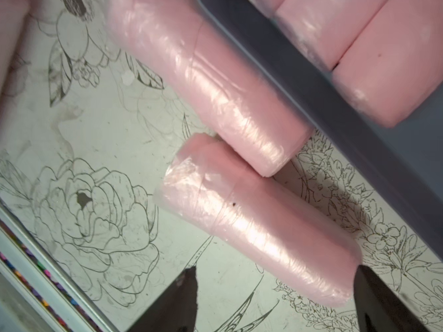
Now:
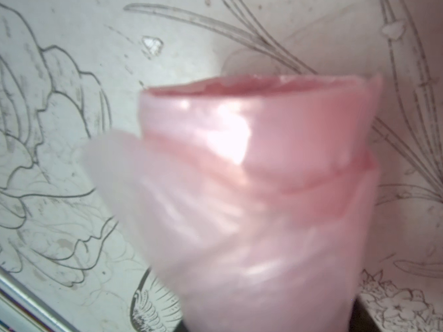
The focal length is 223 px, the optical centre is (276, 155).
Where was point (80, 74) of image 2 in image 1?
[147, 195]
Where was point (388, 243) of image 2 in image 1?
hidden
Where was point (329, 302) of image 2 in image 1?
moved
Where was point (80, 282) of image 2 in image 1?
[133, 302]
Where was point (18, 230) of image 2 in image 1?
[104, 273]
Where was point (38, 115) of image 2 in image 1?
[126, 213]
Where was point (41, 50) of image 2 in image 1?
[132, 187]
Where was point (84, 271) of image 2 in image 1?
[136, 294]
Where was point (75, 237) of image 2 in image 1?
[134, 273]
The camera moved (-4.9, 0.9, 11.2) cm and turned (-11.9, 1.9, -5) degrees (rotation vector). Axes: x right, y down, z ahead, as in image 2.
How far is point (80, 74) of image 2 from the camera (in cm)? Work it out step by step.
In image 1: (147, 195)
Lens distortion: small, but non-square pixels can throw off triangulation
Estimated depth ≈ 8.0 cm
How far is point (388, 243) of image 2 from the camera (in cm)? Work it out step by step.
In image 1: hidden, so can't triangulate
Estimated depth ≈ 9.0 cm
